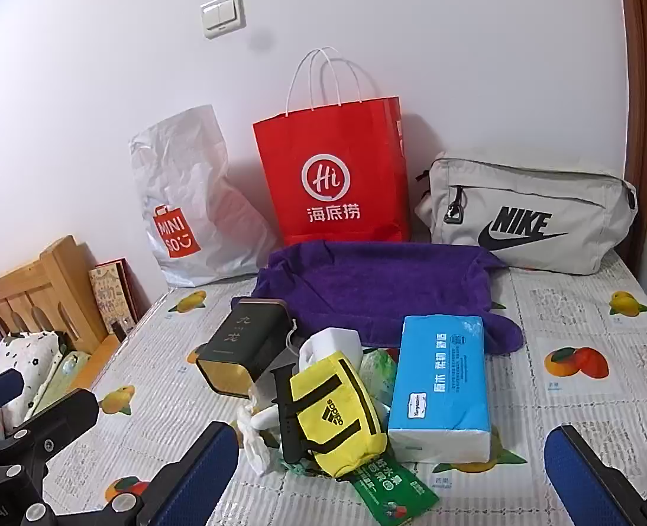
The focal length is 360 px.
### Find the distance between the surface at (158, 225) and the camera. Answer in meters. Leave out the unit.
0.63

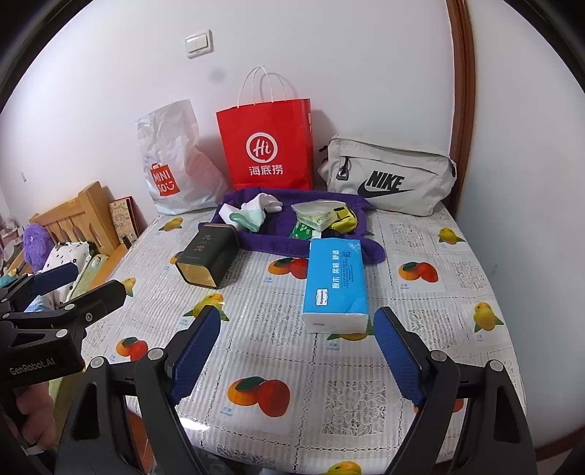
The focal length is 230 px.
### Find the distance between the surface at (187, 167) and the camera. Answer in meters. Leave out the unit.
0.50

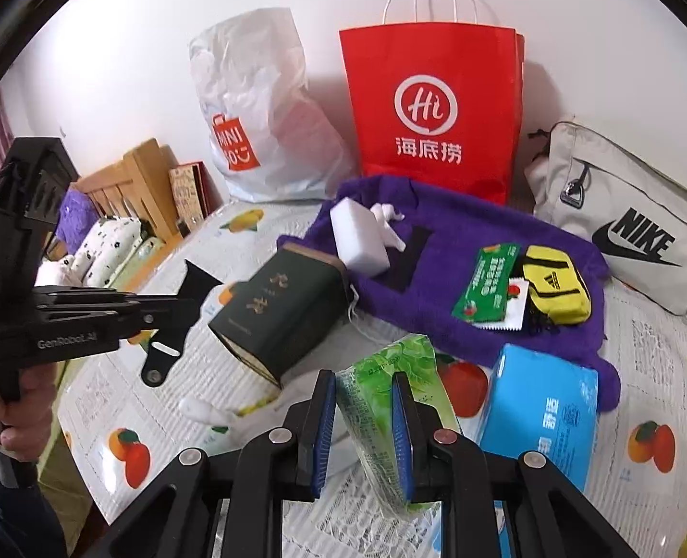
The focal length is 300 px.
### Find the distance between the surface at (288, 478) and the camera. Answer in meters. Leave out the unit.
0.06

